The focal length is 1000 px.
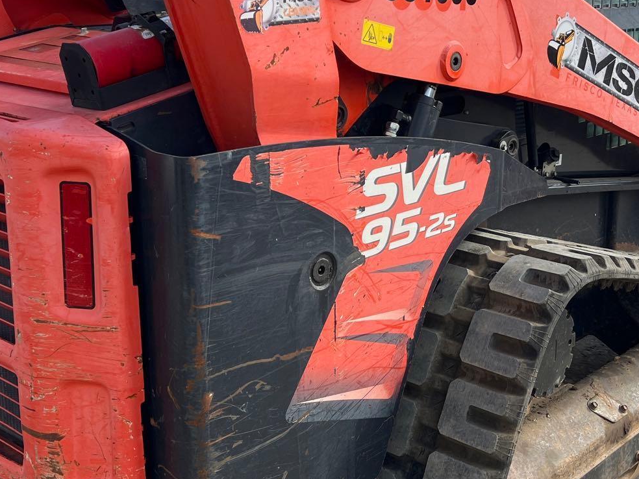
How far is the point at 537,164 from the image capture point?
11.0 feet

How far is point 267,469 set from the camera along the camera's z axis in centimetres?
236

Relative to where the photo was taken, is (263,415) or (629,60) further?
(629,60)

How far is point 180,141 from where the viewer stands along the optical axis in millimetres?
2326

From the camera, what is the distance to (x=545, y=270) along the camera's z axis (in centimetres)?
257

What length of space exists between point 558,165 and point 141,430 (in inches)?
72.5

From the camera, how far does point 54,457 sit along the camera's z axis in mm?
2319

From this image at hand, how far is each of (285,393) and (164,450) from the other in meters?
0.29

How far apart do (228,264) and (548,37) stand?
131 cm

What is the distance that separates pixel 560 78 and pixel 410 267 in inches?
33.4

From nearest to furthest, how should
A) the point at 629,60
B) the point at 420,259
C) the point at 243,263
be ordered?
the point at 243,263 < the point at 420,259 < the point at 629,60

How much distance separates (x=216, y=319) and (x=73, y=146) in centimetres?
47

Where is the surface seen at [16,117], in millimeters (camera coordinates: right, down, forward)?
(-690, -281, 2339)

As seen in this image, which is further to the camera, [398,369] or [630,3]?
[630,3]

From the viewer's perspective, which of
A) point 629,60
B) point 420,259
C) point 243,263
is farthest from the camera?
point 629,60

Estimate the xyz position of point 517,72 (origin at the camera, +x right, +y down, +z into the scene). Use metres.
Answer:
(0.56, -0.48, 2.79)

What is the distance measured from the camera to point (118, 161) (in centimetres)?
210

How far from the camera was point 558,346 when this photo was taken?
279cm

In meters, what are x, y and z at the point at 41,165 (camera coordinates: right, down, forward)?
(-0.58, -0.16, 2.14)

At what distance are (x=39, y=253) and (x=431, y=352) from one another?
1042 millimetres

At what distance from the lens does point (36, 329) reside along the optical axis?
7.28 feet

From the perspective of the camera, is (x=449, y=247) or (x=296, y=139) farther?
(x=449, y=247)

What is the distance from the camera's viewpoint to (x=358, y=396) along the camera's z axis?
8.25 ft
